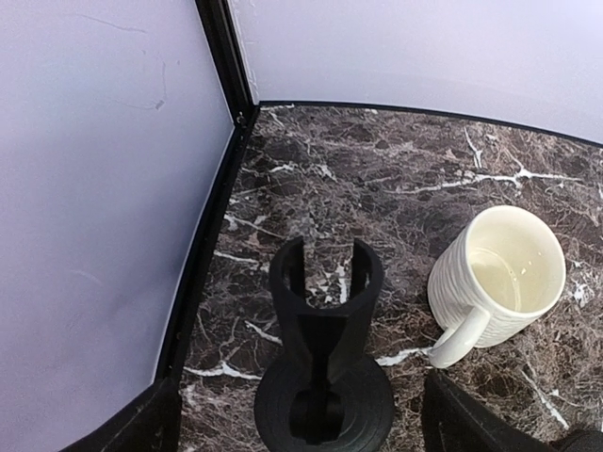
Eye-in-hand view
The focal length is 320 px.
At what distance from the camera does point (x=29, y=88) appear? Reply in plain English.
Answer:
It's roughly 0.140m from the lens.
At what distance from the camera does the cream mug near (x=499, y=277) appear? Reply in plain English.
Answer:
It's roughly 0.264m from the lens.
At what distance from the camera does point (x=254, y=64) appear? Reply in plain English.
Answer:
It's roughly 0.415m from the lens.
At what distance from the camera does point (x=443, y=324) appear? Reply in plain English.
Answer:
It's roughly 0.245m from the lens.
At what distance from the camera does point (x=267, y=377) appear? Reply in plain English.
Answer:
It's roughly 0.249m from the lens.
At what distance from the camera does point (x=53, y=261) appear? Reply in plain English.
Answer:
It's roughly 0.178m from the lens.
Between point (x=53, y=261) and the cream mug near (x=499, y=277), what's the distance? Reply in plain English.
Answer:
Around 0.373m.
